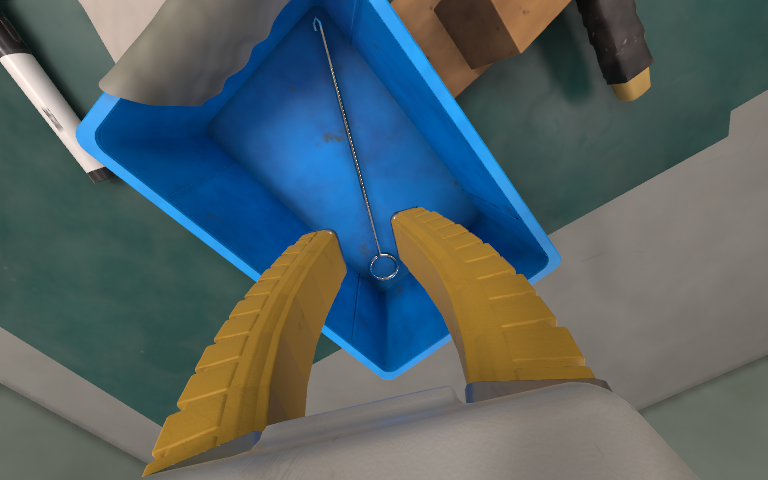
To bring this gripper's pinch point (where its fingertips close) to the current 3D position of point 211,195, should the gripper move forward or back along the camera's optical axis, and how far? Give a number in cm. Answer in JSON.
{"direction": "forward", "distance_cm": 2.2}

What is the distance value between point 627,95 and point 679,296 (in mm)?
1669

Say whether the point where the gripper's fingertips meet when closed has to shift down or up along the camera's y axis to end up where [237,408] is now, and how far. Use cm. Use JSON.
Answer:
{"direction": "down", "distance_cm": 3.6}

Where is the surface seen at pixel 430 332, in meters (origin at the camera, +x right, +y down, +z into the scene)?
(0.035, 0.070, 0.225)

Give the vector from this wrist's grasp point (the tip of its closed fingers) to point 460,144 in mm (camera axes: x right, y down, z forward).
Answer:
(53, -58, 4)

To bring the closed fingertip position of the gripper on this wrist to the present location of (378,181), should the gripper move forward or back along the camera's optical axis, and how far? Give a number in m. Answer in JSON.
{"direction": "forward", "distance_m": 0.087}

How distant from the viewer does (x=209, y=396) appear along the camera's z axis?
0.073 m

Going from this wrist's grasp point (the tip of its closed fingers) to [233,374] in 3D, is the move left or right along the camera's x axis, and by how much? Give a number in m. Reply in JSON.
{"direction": "left", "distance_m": 0.030}

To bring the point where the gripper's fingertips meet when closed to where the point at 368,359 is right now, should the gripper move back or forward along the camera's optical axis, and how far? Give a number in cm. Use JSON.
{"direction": "forward", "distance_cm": 4.9}

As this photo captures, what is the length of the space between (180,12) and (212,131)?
114 millimetres

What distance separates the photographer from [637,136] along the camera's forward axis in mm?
260

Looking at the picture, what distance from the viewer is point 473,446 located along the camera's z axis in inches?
1.57

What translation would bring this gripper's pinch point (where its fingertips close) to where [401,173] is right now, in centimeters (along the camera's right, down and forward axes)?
(2.4, -6.0, 8.6)

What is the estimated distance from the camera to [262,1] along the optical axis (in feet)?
0.468

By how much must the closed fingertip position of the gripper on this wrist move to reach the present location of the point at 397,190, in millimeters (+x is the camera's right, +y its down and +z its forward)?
(21, -46, 92)

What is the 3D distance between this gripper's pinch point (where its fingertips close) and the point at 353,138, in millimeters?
112

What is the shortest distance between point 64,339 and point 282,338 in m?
0.367

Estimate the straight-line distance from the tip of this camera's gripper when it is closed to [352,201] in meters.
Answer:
0.101

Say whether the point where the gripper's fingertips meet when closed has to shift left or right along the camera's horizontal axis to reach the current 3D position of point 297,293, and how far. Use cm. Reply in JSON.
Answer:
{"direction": "left", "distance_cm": 2.4}

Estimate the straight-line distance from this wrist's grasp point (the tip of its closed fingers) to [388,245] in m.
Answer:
0.114
